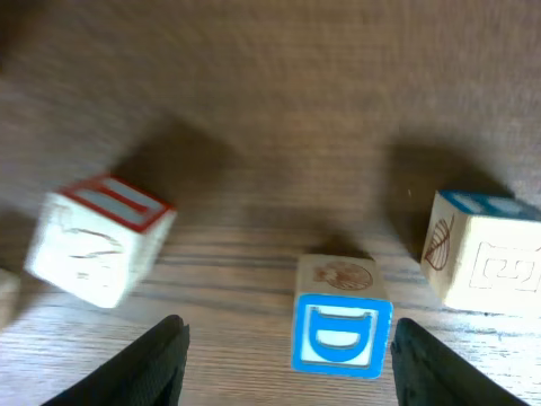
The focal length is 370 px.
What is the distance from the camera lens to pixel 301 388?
6.21 inches

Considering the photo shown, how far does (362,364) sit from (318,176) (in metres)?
0.06

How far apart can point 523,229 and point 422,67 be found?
0.06 m

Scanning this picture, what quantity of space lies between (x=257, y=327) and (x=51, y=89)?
0.12 metres

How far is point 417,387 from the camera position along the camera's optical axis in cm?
7.7

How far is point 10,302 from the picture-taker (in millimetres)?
160

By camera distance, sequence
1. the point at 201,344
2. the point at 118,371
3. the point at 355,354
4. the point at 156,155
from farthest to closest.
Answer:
the point at 201,344, the point at 156,155, the point at 355,354, the point at 118,371

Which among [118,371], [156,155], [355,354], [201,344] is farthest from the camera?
[201,344]

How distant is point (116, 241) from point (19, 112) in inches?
2.68

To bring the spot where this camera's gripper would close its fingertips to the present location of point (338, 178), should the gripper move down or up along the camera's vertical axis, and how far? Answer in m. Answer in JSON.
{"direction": "up", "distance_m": 0.043}

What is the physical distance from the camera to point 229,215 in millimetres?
140

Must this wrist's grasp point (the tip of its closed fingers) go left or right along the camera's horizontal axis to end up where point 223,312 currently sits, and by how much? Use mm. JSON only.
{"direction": "left", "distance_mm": 23}

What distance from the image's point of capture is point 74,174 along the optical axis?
0.14 m

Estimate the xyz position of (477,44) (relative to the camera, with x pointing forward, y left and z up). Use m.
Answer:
(0.115, -0.067, 0.051)

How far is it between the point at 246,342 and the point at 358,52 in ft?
0.40

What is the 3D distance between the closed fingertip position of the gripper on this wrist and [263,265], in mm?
51

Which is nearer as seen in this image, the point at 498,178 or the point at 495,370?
the point at 498,178

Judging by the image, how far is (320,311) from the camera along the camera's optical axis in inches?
4.43

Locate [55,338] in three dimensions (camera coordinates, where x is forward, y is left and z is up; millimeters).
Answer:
(164, 94, -60)

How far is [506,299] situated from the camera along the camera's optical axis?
0.11 meters

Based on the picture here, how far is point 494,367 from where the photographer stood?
145mm

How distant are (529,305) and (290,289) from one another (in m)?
0.08

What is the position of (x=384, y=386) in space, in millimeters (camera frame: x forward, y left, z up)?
(153, -49, -78)

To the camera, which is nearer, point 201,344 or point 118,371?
point 118,371

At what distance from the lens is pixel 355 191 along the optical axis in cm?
13.2

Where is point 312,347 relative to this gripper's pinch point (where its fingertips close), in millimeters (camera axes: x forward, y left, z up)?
(21, -9, -11)

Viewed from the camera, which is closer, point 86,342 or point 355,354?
point 355,354
